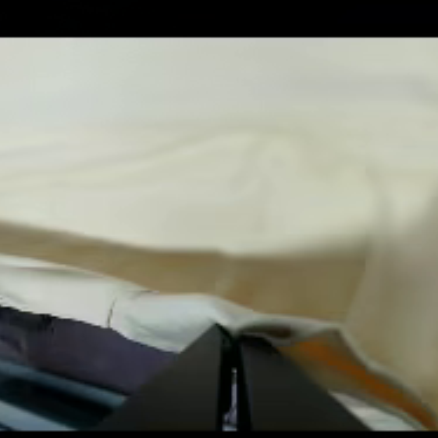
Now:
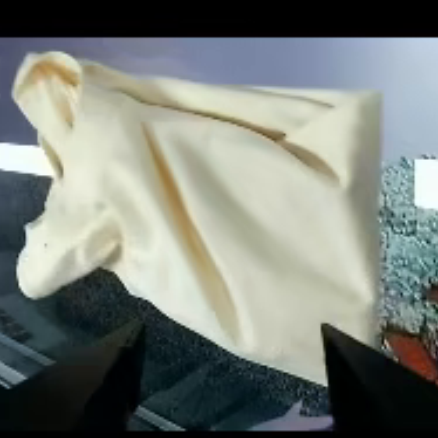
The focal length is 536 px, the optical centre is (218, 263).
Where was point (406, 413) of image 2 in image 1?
on the gripper
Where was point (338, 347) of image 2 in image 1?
on the gripper
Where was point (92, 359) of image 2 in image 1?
on the gripper
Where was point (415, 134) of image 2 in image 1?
out of view
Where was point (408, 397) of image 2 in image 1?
on the gripper
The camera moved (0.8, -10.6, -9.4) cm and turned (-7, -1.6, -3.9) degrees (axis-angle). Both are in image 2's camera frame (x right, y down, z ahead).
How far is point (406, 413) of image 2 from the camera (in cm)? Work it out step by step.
In image 1: it moves with the camera, so can't triangulate
Estimated depth ~ 13.3 cm
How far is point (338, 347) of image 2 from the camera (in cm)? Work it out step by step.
In image 1: it moves with the camera, so can't triangulate
Estimated depth ~ 17.7 cm
